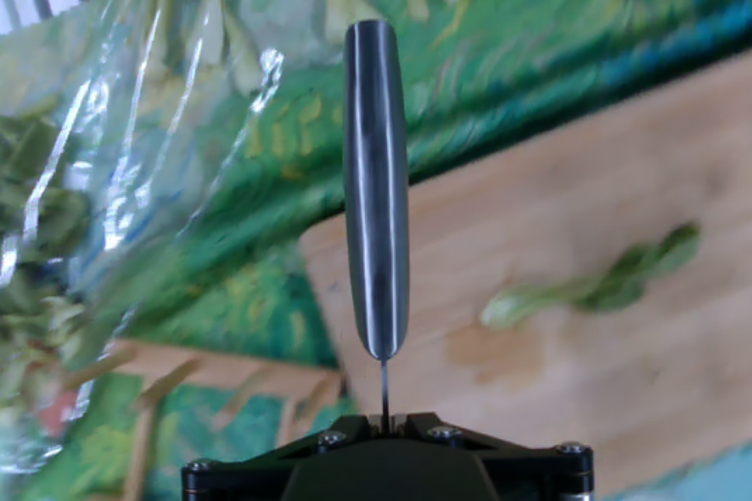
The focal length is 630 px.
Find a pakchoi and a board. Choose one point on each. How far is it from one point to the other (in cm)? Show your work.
Pakchoi: pixel (598, 282), depth ≈ 41.0 cm
Board: pixel (724, 206), depth ≈ 40.9 cm
Gap across the image ≈ 9.4 cm
Depth gap = 41.0 − 40.9 = 0.1 cm
Total distance = √(gap across the image² + depth gap²) = √(9.4² + 0.1²) = 9.4 cm
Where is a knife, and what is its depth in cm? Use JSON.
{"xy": [378, 192], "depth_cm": 16.1}
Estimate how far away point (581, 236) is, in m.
0.410
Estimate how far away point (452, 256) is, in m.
0.411
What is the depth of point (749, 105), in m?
0.405
